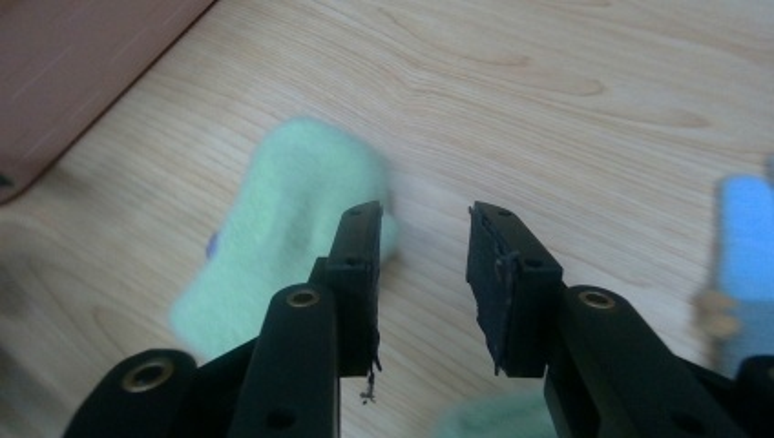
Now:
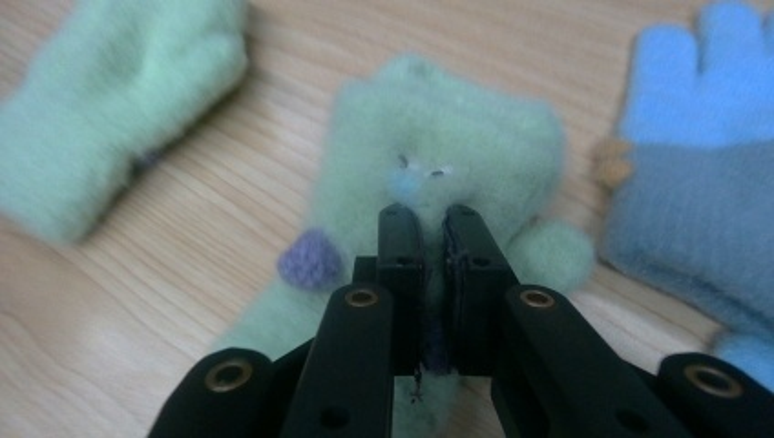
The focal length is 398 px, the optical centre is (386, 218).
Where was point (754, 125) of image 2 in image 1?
out of view
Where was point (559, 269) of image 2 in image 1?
hidden
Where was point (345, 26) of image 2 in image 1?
[464, 176]
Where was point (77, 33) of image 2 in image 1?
[254, 208]
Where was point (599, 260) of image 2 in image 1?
hidden
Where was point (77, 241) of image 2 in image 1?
hidden
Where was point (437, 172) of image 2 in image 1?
hidden
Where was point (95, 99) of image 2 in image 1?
[285, 273]
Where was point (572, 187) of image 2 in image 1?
[682, 332]
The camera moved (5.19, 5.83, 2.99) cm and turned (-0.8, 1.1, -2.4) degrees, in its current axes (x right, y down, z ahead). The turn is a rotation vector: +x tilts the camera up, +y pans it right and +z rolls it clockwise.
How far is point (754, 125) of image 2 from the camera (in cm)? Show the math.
Same point in image 1: out of view, so can't triangulate
Depth by eye ≈ 12.3 cm
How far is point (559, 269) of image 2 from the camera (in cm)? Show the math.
Same point in image 1: hidden, so can't triangulate
Depth by eye ≈ 9.4 cm
